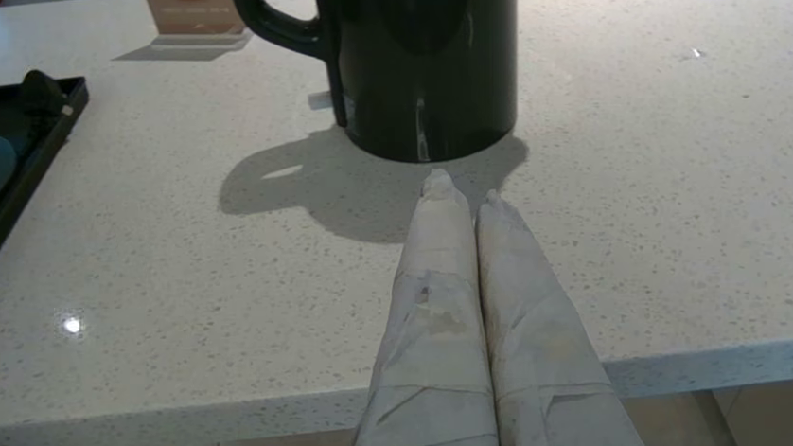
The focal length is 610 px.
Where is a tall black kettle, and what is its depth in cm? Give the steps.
Location: (411, 33)
Edges: (262, 37), (516, 37)
Apparent span = 516 - 262 = 254 px
Actual span ≈ 17.2 cm
Distance from the camera = focal length * actual span / apparent span = 610 * 17.2 / 254 = 41.3 cm
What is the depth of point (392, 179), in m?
0.43
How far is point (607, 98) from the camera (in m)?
0.49
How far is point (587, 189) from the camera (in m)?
0.41
